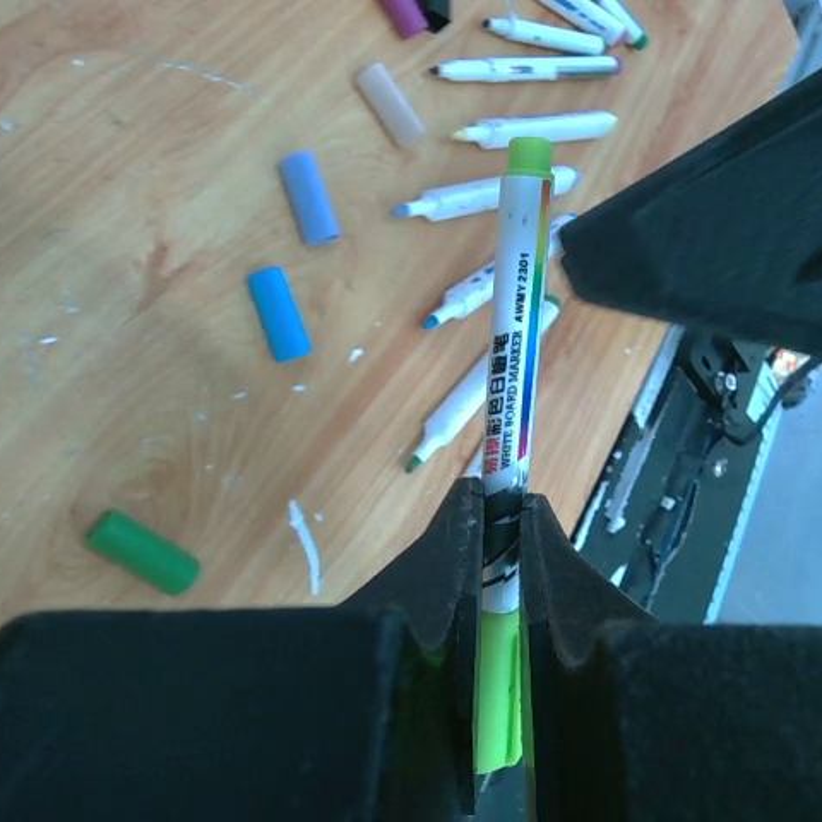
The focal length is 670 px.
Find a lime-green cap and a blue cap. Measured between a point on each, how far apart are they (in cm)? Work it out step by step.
Lime-green cap: at (531, 153), depth ≈ 12.9 cm
Blue cap: at (279, 315), depth ≈ 22.1 cm
Difference in the image plane ≈ 8.2 cm
Depth difference = 22.1 − 12.9 = 9.2 cm
Straight-line distance = √(difference in the image plane² + depth difference²) = √(8.2² + 9.2²) = 12.3 cm
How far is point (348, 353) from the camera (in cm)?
24.7
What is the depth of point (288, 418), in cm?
23.0
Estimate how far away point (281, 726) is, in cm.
3.0
